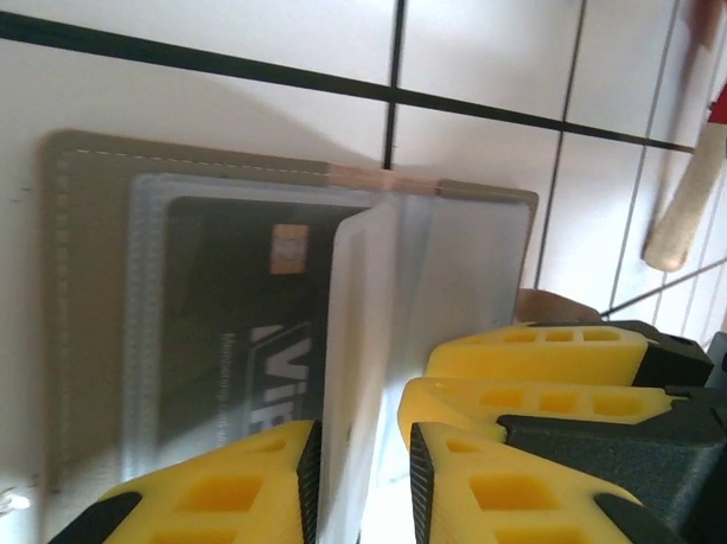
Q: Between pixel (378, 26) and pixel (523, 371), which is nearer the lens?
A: pixel (378, 26)
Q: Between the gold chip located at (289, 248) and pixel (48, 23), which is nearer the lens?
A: pixel (48, 23)
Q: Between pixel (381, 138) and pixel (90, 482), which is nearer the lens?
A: pixel (90, 482)
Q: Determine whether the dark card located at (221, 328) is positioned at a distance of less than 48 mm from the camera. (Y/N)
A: N
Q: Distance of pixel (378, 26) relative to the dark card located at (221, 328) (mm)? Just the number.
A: 85
